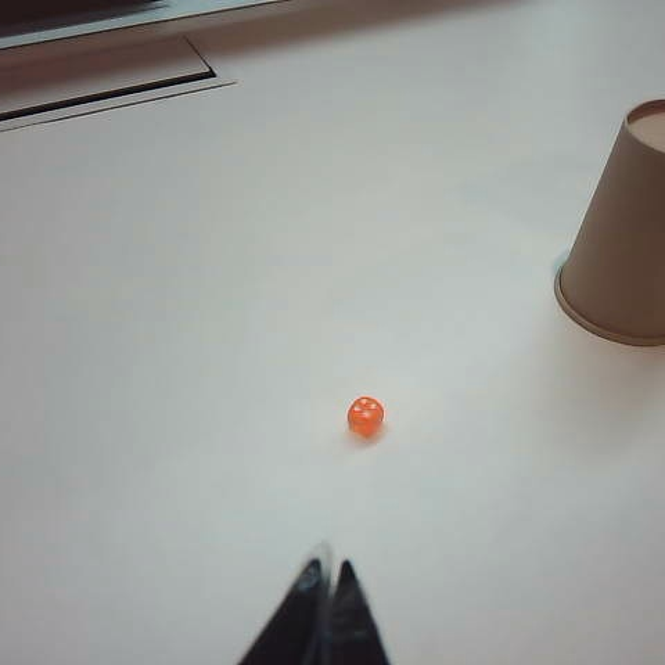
If this photo were rotated 180 degrees, which side would the tan paper cup be on, left or right? Answer: Left.
Measuring x from the photo's centre, increasing to the left, is the tan paper cup's horizontal error negative or positive? Answer: Negative.
